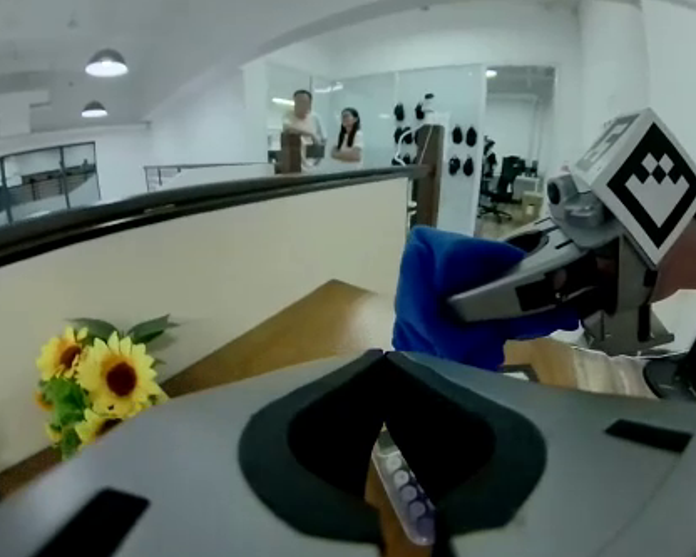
How far off is the point at (199, 45) from whoever took this picture? Round it.
=> Judging by eye, the point at (199, 45) is 2.2 m from the camera.
I'd like to know which is nearer the camera: the point at (593, 96) or the point at (228, 219).
=> From the camera's viewpoint, the closer of the point at (593, 96) and the point at (228, 219) is the point at (228, 219).
How much farther away does the point at (226, 102) sit than the point at (332, 266)? Round it.
=> The camera's distance to the point at (226, 102) is greater than its distance to the point at (332, 266) by 2.1 m.
Less than 1 m from the camera: is that where the point at (534, 51) is? True or false?
=> False
What depth does the camera see the point at (209, 51) at? Round it.
=> From the lens, the point at (209, 51) is about 2.1 m away.
From the point at (534, 51), how far is the point at (199, 45)? Round it.
=> The direct distance between the point at (534, 51) and the point at (199, 45) works out to 4.2 m.
How distant is the point at (332, 266) from the point at (593, 96)? Round it.
=> The distance from the point at (593, 96) to the point at (332, 266) is 3.1 m.
